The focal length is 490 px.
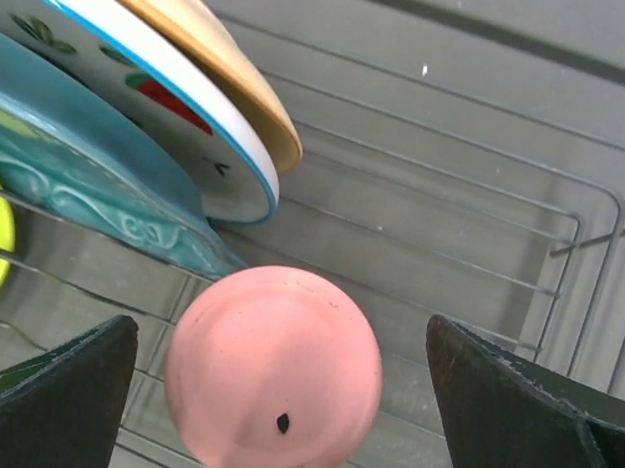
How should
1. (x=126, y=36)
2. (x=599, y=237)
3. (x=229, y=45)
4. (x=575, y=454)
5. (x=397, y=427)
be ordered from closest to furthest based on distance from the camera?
1. (x=575, y=454)
2. (x=126, y=36)
3. (x=229, y=45)
4. (x=397, y=427)
5. (x=599, y=237)

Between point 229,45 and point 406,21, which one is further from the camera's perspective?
point 406,21

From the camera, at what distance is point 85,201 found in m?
0.260

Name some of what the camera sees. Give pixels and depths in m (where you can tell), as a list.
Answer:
- white plate (150,82)
- pink cup (274,375): 0.131 m

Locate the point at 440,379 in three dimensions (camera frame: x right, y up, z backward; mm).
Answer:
(36, -41, -137)

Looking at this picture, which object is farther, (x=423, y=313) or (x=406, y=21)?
(x=406, y=21)

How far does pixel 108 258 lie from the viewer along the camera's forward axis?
293 mm

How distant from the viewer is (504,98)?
0.310m

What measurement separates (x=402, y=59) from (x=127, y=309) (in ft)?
0.759

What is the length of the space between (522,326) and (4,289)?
0.311 m

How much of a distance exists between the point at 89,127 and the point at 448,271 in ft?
0.718

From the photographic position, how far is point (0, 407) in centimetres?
7.6

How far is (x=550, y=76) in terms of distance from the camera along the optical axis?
312mm

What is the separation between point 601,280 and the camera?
11.11 inches

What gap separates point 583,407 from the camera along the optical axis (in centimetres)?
8.2

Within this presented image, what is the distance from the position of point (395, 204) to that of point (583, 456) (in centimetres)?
23.1

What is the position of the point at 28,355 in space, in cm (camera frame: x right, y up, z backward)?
(-17.2, -7.3, -28.1)

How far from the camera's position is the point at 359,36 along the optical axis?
32.2 centimetres
